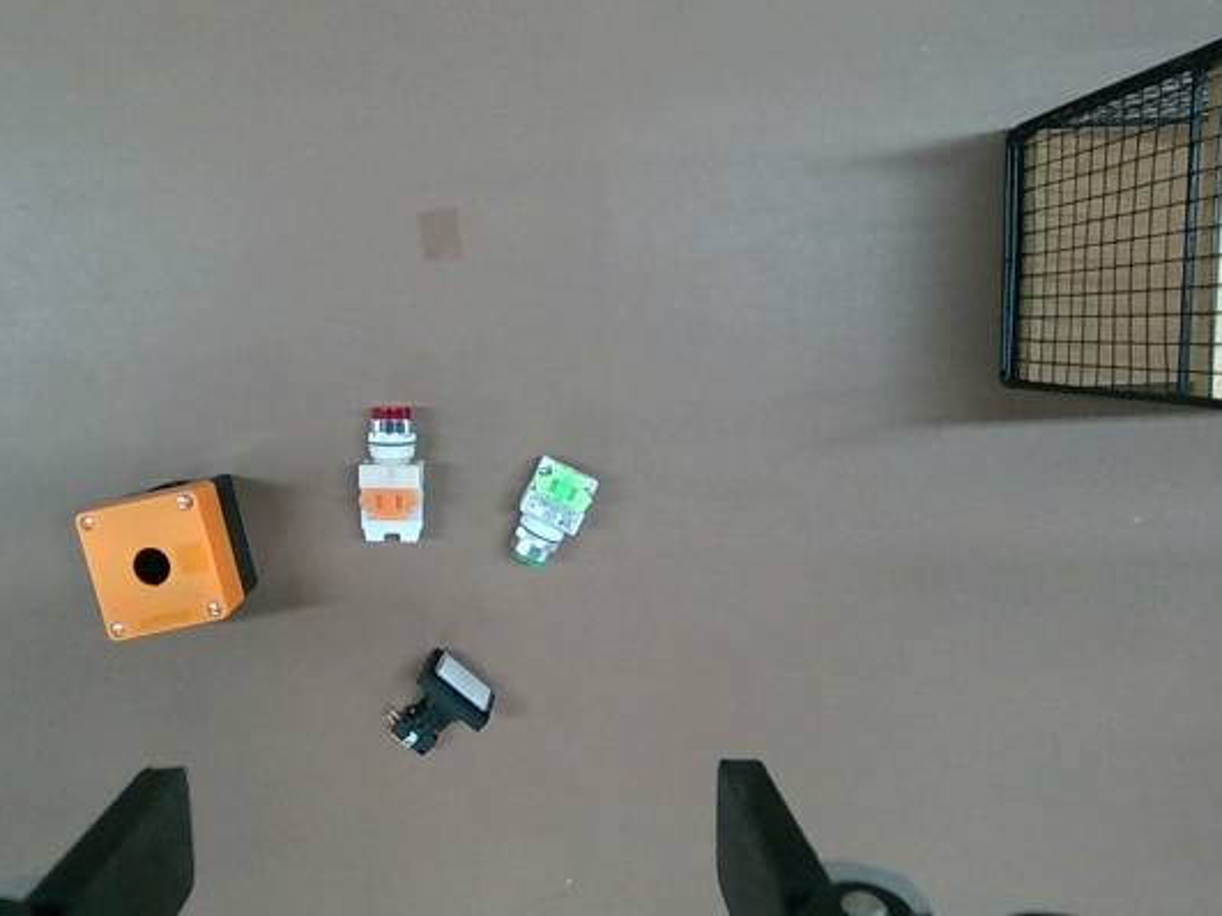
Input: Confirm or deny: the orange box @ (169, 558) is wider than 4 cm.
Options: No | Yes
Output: Yes
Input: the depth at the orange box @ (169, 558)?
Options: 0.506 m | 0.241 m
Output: 0.506 m
